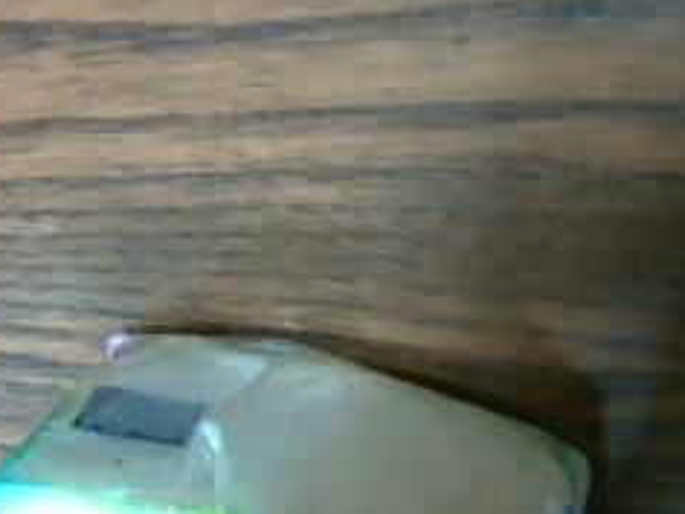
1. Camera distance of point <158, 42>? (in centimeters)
7.8
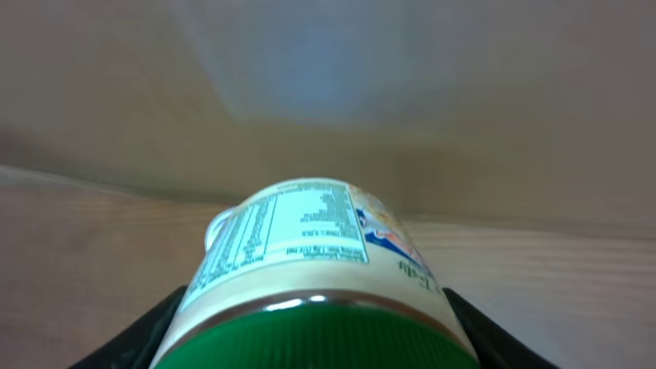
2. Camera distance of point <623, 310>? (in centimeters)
23.9
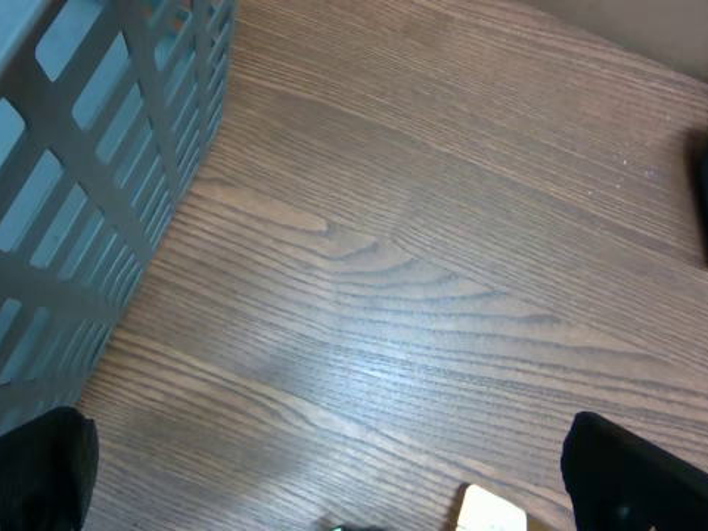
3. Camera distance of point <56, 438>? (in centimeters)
7.9
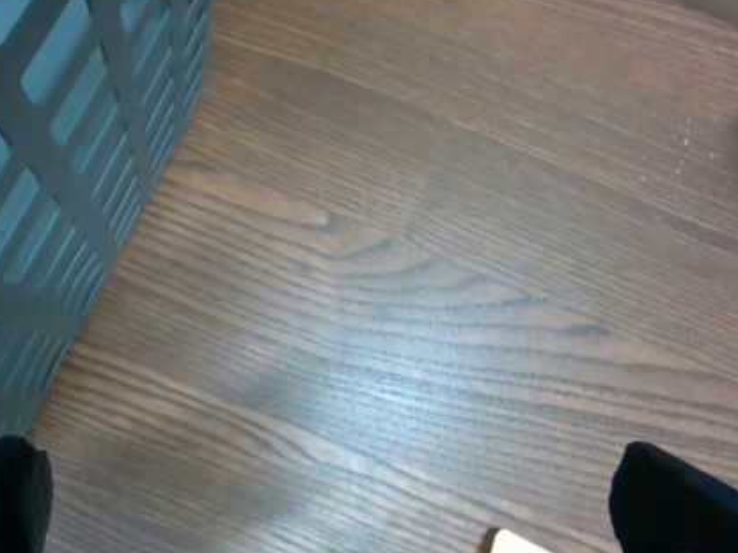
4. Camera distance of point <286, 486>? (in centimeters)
30.9
